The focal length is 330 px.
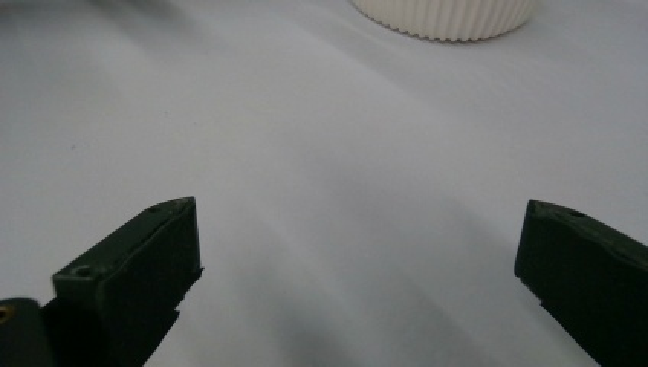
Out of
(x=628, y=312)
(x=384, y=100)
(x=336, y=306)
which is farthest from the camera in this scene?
(x=384, y=100)

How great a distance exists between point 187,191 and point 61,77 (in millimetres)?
154

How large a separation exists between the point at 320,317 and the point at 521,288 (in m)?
0.076

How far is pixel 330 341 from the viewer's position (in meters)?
0.117

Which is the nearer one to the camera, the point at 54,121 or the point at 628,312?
the point at 628,312

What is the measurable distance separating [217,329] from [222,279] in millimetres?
19

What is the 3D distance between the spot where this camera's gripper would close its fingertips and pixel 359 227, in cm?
3.5

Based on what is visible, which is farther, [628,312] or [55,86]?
[55,86]

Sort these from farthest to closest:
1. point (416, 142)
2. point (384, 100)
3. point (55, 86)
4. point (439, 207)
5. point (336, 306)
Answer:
point (55, 86), point (384, 100), point (416, 142), point (439, 207), point (336, 306)

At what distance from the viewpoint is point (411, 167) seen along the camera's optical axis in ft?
0.532

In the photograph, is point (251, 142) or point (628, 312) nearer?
point (628, 312)

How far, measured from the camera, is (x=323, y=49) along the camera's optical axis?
230 mm

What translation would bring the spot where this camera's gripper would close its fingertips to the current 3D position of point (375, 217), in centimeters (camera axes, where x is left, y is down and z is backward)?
(-1.4, 0.9, -3.4)

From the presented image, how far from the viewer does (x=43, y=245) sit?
14.8cm

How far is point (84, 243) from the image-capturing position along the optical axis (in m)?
0.147

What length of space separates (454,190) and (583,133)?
3.14 inches

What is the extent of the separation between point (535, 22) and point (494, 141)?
13.3 centimetres

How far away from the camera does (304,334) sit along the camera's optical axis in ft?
0.389

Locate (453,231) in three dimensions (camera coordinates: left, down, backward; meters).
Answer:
(-0.055, 0.020, -0.140)

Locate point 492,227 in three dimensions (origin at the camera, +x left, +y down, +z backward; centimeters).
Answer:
(-7.2, 1.9, -14.0)

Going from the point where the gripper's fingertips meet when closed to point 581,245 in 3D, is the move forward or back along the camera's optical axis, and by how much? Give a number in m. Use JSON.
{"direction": "back", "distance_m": 0.046}

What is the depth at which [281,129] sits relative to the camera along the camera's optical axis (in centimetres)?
18.4

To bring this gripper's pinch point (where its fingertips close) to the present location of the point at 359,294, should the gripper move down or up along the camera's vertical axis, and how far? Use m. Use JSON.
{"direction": "down", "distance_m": 0.036}

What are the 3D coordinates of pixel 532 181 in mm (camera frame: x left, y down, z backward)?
(-97, -1, -153)

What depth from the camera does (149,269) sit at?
65 mm

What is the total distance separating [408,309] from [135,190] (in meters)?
0.138

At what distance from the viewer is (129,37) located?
0.257m
